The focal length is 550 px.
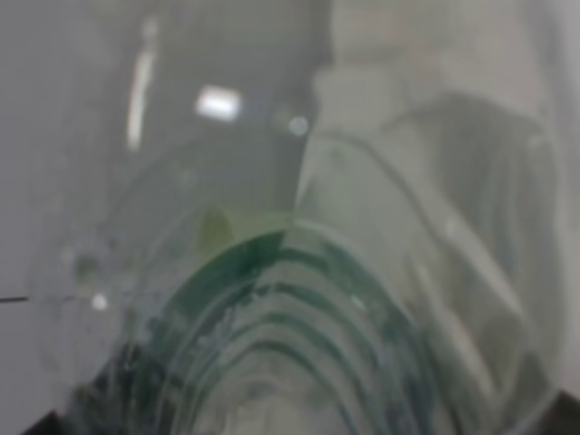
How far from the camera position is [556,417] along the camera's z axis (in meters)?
0.08

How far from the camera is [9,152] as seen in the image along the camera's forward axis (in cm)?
37.4

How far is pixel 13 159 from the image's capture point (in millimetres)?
375

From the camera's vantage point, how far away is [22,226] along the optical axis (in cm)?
37.9

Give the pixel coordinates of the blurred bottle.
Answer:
(272, 344)
